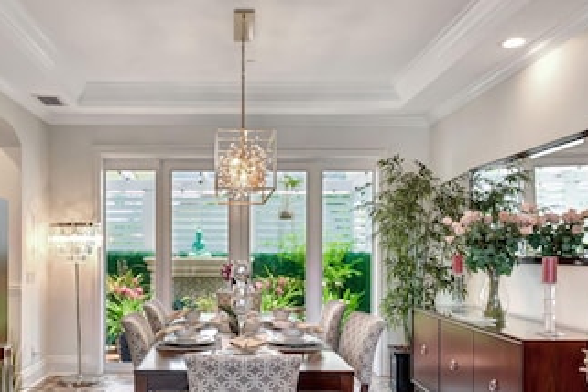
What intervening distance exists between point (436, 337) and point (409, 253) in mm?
1168

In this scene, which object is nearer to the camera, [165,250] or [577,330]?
[577,330]

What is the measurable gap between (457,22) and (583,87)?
948 mm

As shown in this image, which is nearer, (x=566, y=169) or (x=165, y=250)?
(x=566, y=169)

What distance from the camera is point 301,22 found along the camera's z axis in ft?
13.1

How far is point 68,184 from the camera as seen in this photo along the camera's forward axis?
558 centimetres

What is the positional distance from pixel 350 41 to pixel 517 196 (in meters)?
1.69

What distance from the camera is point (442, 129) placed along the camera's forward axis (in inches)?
227

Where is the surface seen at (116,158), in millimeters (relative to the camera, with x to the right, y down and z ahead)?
(-1927, -392, 5702)

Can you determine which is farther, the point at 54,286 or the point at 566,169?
the point at 54,286

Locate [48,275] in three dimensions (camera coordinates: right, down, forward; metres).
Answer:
(-2.63, 0.85, 5.46)

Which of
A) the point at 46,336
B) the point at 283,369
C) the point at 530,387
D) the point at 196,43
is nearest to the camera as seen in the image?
the point at 283,369

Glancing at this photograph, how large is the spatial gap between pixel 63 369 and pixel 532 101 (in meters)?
4.95

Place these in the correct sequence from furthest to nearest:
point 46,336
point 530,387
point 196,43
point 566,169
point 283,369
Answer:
point 46,336 → point 196,43 → point 566,169 → point 530,387 → point 283,369

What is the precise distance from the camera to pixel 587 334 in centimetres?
321

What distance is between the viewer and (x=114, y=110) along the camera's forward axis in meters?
5.43

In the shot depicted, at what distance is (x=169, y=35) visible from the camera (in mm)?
4093

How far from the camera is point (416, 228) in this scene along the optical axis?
17.6ft

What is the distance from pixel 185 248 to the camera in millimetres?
5816

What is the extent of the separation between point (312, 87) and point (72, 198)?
9.03 ft

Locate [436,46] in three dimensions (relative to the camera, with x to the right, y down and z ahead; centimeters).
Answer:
(107, -113, 449)

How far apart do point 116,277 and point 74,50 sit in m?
2.50

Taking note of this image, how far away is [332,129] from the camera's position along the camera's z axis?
5963 mm
